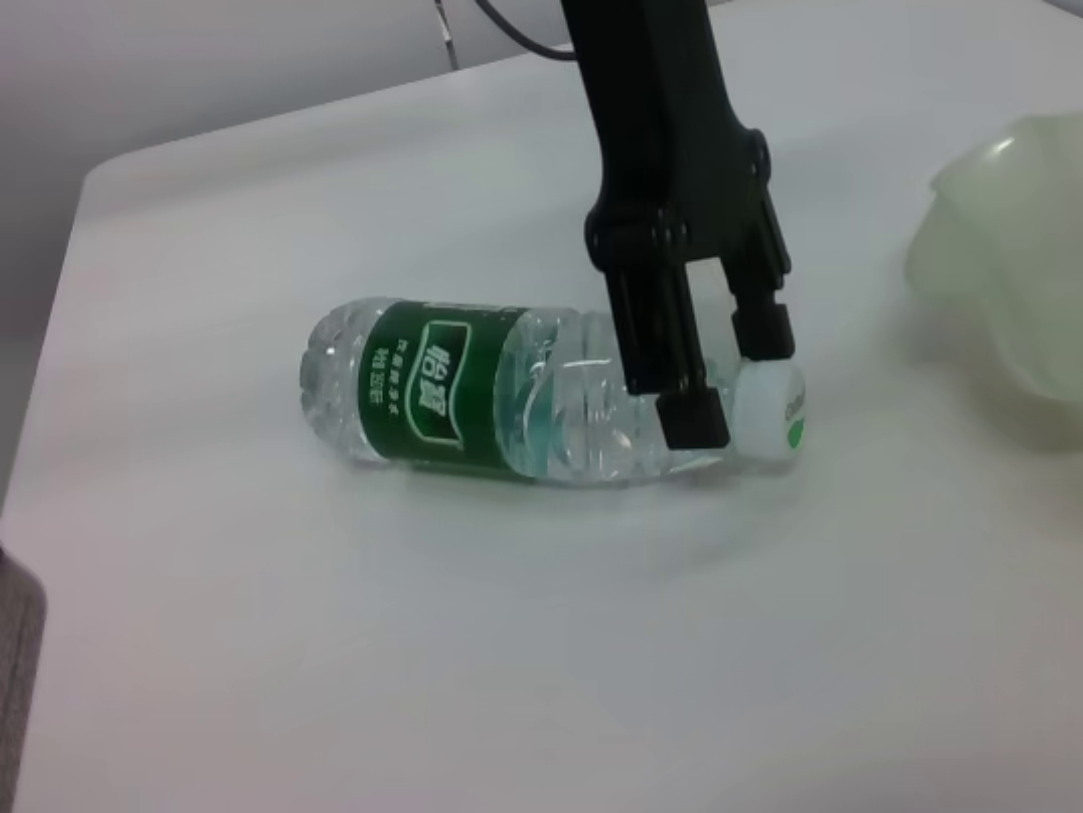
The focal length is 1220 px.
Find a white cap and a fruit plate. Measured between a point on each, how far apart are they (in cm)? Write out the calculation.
White cap: at (769, 413), depth: about 39.0 cm
Fruit plate: at (1047, 333), depth: about 45.5 cm
Gap across the image: about 11.2 cm
Depth gap = 45.5 - 39.0 = 6.5 cm
Distance = sqrt(gap across the image^2 + depth gap^2) = sqrt(11.2^2 + 6.5^2) = 12.9 cm
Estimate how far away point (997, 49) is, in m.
0.711
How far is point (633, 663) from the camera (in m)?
0.358
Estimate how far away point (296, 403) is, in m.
0.504
